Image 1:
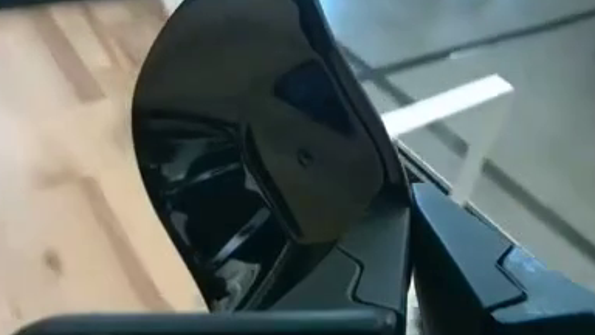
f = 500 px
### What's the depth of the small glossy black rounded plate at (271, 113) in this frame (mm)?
125 mm.

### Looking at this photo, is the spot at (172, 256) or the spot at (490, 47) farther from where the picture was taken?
The spot at (490, 47).

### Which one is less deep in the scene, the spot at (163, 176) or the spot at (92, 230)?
The spot at (163, 176).

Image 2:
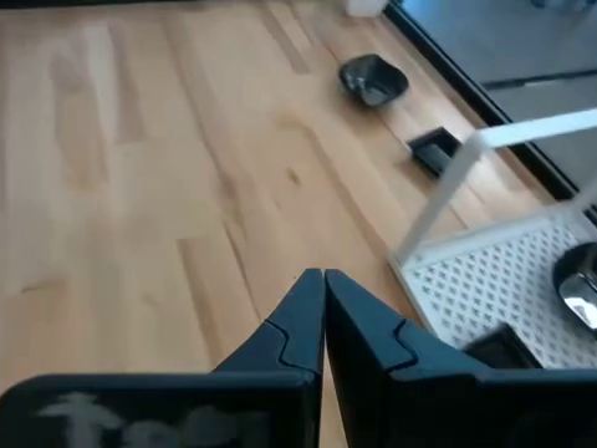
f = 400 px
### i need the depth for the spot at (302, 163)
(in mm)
426 mm.

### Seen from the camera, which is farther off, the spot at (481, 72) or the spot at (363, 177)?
The spot at (481, 72).

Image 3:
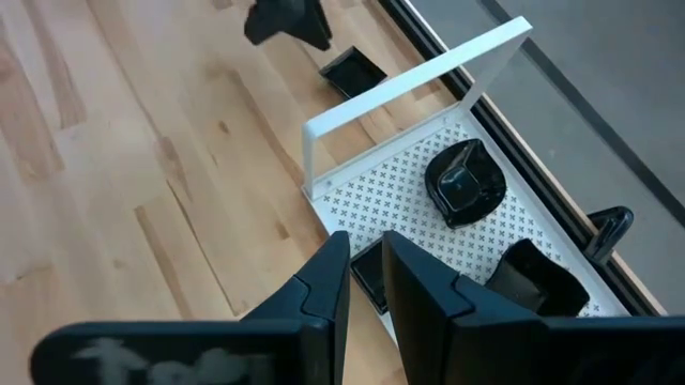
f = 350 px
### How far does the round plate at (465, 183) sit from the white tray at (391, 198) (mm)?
83 mm.

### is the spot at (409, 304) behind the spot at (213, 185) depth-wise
No.

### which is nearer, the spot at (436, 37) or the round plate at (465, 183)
The round plate at (465, 183).

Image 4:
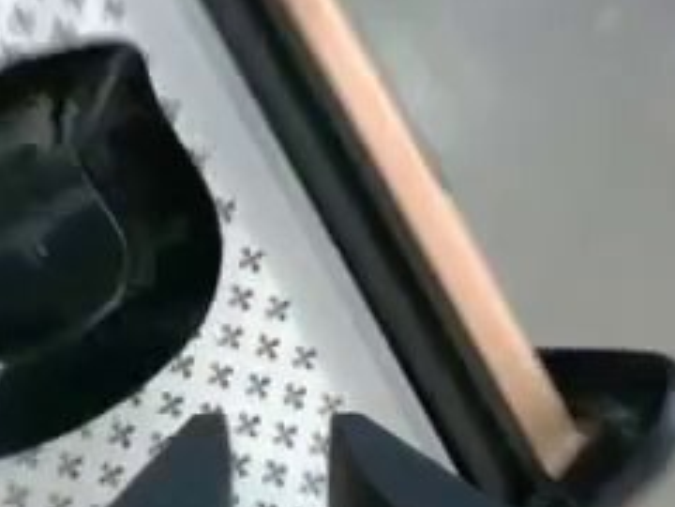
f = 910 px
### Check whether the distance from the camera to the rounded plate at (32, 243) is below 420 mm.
Yes.

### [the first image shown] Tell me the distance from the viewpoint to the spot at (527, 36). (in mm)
2749 mm.

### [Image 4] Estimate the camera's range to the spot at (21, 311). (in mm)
212 mm.

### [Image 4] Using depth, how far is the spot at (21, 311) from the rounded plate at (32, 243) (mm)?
17 mm.

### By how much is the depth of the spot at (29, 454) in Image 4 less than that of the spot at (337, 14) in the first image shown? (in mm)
2369 mm.

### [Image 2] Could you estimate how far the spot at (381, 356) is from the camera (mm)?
63 mm.

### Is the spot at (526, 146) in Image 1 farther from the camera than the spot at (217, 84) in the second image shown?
Yes.

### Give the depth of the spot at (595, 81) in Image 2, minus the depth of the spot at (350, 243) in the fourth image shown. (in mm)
2096 mm.

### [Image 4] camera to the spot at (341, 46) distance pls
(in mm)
267 mm.

